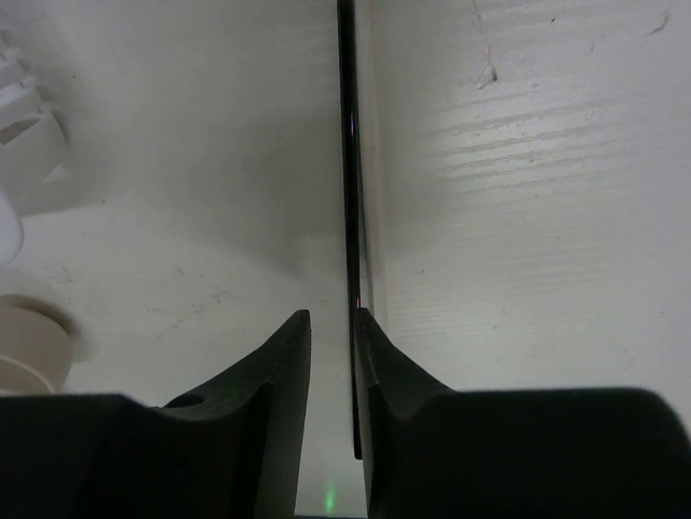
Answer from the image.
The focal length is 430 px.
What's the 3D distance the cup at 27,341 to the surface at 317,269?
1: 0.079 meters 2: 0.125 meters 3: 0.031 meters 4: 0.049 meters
2

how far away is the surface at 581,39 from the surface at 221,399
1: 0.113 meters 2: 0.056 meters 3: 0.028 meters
1

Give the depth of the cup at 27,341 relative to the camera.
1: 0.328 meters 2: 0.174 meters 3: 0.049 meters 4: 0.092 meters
2

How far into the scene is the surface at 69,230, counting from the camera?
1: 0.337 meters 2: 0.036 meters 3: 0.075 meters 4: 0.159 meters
4

